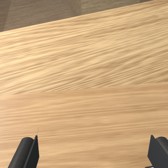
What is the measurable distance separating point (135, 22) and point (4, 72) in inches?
6.84

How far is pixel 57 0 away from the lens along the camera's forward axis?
2.046 meters

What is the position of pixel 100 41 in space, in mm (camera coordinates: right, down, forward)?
(19, -50, 195)

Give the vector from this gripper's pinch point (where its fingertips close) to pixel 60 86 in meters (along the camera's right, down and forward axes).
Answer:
(-0.028, -0.034, 0.059)

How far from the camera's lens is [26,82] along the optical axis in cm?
15.6

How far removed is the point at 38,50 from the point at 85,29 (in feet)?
0.218

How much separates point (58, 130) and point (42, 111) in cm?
2.2

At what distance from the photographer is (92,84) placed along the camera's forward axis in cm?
15.8

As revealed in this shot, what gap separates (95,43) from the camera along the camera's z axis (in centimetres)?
19.4

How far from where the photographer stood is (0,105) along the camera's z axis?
140mm

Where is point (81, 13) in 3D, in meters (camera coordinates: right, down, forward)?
(-0.031, -0.718, 1.682)

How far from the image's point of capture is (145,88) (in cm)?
15.8

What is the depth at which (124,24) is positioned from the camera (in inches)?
8.57

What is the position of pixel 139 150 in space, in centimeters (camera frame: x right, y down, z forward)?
(4.1, 4.9, 12.4)

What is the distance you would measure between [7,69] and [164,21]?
8.09 inches

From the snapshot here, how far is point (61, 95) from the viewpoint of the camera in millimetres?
149

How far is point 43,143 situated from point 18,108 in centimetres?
3.9

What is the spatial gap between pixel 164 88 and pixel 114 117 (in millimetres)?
59

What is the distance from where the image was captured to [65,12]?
6.194 feet
